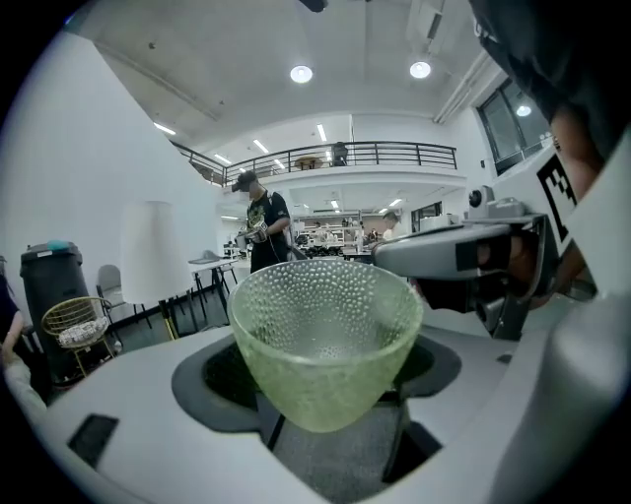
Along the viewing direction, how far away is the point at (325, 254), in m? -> It's 4.402 m away.
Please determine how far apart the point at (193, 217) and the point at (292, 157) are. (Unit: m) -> Estimated: 3.723 m.
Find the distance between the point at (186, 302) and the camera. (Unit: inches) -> It's 73.3 in away.
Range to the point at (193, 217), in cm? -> The camera is 218.0 cm from the point at (193, 217).
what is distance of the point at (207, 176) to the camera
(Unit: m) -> That's 4.068 m.
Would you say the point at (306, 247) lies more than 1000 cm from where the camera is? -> No.
